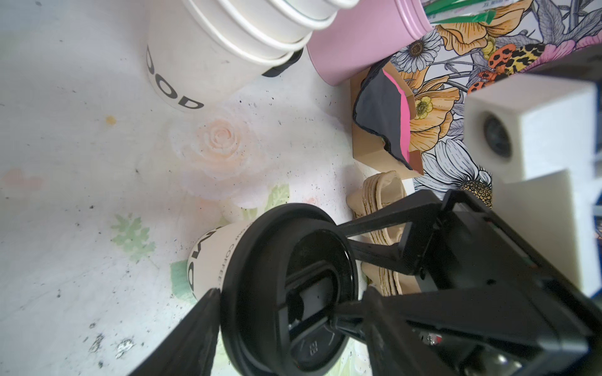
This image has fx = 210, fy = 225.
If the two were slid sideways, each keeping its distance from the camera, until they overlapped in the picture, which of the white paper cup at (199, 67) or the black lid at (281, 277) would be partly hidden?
the white paper cup
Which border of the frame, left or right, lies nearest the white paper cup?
left
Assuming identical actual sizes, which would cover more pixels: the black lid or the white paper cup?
the black lid
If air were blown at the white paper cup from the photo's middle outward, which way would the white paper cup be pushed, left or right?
left
